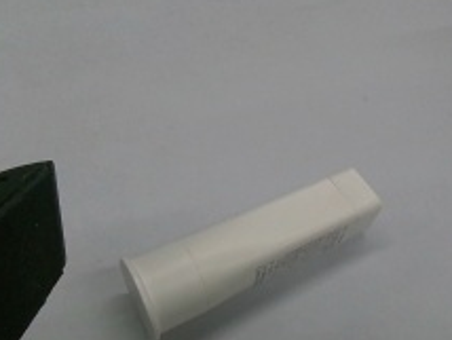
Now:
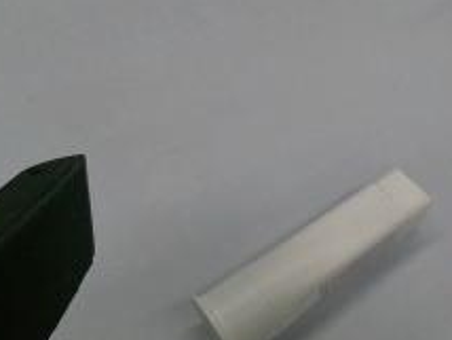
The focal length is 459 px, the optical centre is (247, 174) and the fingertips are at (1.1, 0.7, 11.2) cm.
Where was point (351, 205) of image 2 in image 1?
[302, 195]
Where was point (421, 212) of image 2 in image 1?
[370, 214]
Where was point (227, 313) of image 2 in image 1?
[155, 280]
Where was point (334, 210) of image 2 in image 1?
[284, 196]
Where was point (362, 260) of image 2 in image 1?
[304, 252]
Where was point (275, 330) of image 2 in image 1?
[203, 307]
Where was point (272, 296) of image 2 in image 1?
[206, 269]
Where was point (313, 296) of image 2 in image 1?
[248, 278]
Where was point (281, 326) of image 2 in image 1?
[210, 304]
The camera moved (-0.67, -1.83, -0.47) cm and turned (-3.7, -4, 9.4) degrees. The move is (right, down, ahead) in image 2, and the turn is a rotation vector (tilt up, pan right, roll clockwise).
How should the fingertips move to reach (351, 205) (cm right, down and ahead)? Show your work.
Same point in image 1: (302, 195)
Lens distortion: small
Corrected for the turn = (302, 195) rotated by (3.7, 4, -9.4) degrees = (335, 154)
Disparity in y = 154 - 205 = -51 px
Pixels from centre = 154 - 174 = -20 px
Depth = (focal length × move down - pixels from centre × move ahead) / disparity = (459 × (-1.83) - (-20) × (-0.47)) / (-51) = (-839.97 - 9.4) / (-51) = -849.37 / (-51) = 16.7 cm
Right of the camera = (x - centre x) × depth / focal length = (351 - 247) × 16.7 / 459 = 3.8 cm
Down from the camera = (y - centre y) × depth / focal length = (205 - 174) × 16.7 / 459 = 1.1 cm
Offset = (right, down, depth) - fingertips = (3.8, 1.1, 16.7) - (1.1, 0.7, 11.2) = (2.7, 0.4, 5.5) cm
If I closed now, would that point be between the fingertips? no
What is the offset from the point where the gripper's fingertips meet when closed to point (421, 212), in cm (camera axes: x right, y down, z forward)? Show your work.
Same point in image 1: (370, 214)
Lens distortion: small
Corrected for the turn = (370, 214) rotated by (3.7, 4, -9.4) degrees = (407, 161)
Disparity in y = 161 - 212 = -51 px
Pixels from centre = 161 - 174 = -13 px
Depth = (focal length × move down - pixels from centre × move ahead) / disparity = (459 × (-1.83) - (-13) × (-0.47)) / (-51) = (-839.97 - 6.11) / (-51) = -846.08 / (-51) = 16.6 cm
Right of the camera = (x - centre x) × depth / focal length = (421 - 247) × 16.6 / 459 = 6.3 cm
Down from the camera = (y - centre y) × depth / focal length = (212 - 174) × 16.6 / 459 = 1.4 cm
Offset = (right, down, depth) - fingertips = (6.3, 1.4, 16.6) - (1.1, 0.7, 11.2) = (5.2, 0.7, 5.4) cm
If I closed now, would that point be between the fingertips? no
